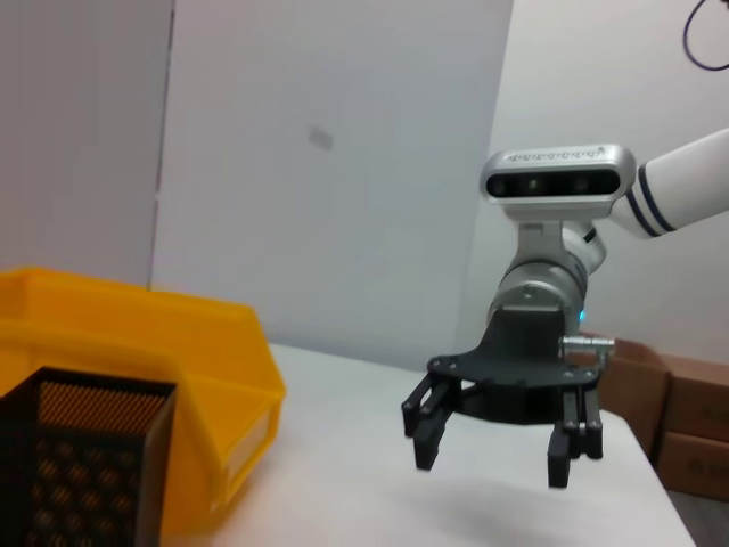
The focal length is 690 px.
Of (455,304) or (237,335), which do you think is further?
(455,304)

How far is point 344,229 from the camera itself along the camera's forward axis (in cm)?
87.0

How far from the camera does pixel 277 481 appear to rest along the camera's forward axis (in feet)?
1.692

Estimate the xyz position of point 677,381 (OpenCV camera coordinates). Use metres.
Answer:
(1.182, 0.387, 2.586)

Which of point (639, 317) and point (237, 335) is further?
point (639, 317)

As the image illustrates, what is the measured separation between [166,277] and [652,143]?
85.82 inches

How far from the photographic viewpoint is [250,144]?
2.842 feet

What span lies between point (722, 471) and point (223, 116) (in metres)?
2.501

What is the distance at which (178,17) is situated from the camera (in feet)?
2.793

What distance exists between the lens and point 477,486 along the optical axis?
1.831 ft

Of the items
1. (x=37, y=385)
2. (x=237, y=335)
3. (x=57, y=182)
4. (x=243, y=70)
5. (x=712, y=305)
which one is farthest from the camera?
(x=712, y=305)

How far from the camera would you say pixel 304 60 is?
33.22 inches

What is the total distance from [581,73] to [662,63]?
10.94 inches

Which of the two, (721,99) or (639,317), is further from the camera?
(639,317)

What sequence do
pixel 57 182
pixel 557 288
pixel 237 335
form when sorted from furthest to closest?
pixel 57 182 > pixel 237 335 > pixel 557 288

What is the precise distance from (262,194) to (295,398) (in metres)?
0.295

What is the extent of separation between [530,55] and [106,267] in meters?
2.155

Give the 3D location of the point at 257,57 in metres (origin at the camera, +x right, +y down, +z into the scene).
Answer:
(-0.120, -0.267, 0.849)

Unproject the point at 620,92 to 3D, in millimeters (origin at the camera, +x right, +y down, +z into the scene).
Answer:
(958, -669, 2546)

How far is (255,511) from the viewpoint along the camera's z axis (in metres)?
0.470

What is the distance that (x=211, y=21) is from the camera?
0.848 meters

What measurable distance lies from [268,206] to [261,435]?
436 millimetres

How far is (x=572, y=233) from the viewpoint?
0.558 m
